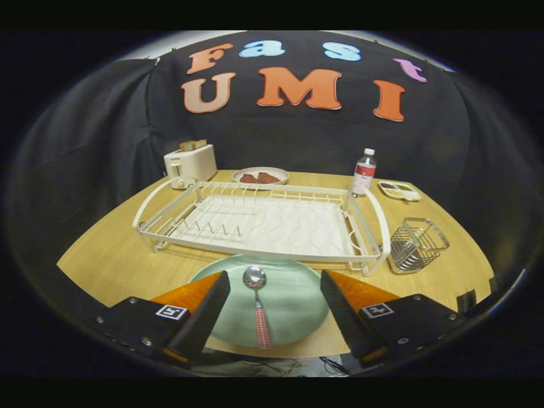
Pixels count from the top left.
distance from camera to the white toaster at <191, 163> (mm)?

The depth is 527 mm.

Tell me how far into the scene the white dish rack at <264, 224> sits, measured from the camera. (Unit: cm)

I'd say 39.9 cm.

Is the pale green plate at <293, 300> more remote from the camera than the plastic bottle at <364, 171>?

no

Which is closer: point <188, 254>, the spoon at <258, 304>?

Going with the spoon at <258, 304>.

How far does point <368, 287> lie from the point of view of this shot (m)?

0.106 m or so.

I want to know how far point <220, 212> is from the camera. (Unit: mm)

Somewhere near 438 mm.

